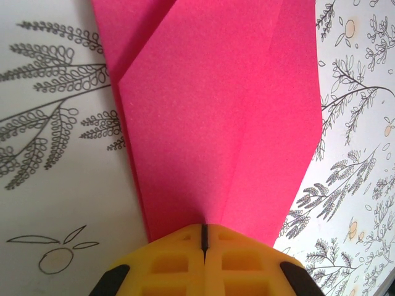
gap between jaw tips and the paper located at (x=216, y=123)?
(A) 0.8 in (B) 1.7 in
B
